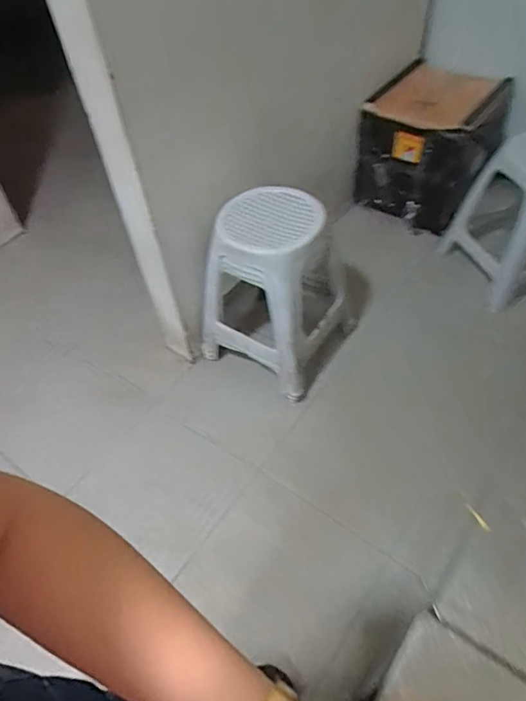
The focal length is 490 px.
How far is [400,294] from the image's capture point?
1662 mm

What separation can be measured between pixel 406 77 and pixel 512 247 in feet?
2.266

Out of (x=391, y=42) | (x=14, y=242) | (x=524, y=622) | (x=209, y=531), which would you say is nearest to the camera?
(x=524, y=622)

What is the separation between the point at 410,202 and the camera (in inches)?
67.92

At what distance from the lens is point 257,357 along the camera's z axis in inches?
55.54

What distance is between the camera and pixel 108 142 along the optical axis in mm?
1076

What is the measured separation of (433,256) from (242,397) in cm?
86.0

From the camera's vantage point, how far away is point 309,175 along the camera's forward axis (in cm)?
185.6

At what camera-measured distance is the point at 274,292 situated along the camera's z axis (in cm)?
121.9

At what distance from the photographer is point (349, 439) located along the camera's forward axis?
130.0cm

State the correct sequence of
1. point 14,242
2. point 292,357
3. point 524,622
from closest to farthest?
point 524,622, point 292,357, point 14,242

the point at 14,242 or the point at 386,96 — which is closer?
the point at 386,96

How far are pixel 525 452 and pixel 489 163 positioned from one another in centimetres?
129.0

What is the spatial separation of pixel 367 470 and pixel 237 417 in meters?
0.418

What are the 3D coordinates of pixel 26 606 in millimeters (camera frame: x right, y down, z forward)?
(-123, 133, 253)

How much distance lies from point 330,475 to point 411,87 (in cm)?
129.8

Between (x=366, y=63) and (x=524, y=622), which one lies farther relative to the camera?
(x=366, y=63)

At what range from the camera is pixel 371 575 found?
108.3 cm

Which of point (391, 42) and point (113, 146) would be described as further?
point (391, 42)

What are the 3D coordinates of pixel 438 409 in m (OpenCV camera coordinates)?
(0.469, 0.159, 1.303)

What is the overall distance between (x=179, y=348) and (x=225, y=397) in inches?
8.22

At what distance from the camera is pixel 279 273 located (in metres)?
1.171

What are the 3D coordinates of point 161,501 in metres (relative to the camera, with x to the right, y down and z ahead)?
(-0.265, 0.395, 1.277)
